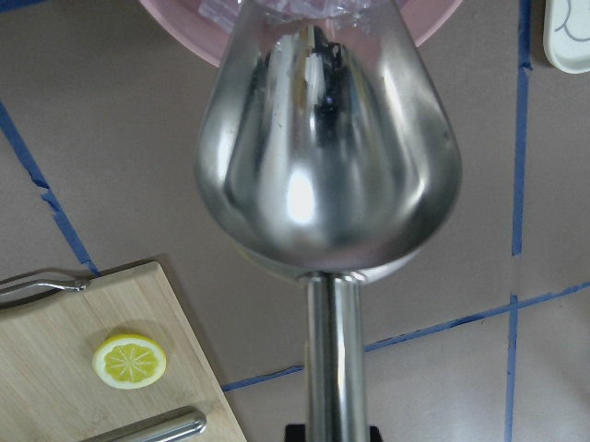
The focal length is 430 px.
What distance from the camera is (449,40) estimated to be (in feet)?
1.07

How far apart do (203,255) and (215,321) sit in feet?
0.26

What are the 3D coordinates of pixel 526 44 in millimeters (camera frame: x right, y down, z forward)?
(184, -140, 339)

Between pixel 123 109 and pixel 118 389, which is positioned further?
pixel 118 389

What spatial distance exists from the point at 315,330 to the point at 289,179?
0.05m

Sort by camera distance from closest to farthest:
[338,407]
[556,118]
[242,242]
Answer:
[338,407]
[242,242]
[556,118]

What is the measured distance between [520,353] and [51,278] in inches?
20.57

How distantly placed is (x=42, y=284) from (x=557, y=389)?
0.62 meters

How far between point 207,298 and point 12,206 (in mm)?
179

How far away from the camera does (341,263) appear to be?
0.13m

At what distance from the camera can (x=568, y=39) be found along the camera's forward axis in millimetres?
341

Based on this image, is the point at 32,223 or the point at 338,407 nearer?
the point at 338,407

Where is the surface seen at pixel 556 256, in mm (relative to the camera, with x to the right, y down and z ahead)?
(277, 39, 453)

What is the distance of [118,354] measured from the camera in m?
0.39

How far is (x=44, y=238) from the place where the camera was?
0.35 meters

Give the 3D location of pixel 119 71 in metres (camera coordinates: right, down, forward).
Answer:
(-0.125, -0.105, 0.302)

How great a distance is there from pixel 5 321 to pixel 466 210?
16.78 inches

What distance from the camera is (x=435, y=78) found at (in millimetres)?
340

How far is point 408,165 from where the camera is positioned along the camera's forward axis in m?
0.14

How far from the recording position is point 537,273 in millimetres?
461

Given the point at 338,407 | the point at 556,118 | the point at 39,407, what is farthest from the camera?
the point at 39,407

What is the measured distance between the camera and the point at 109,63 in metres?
0.30

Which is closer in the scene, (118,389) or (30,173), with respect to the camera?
(30,173)
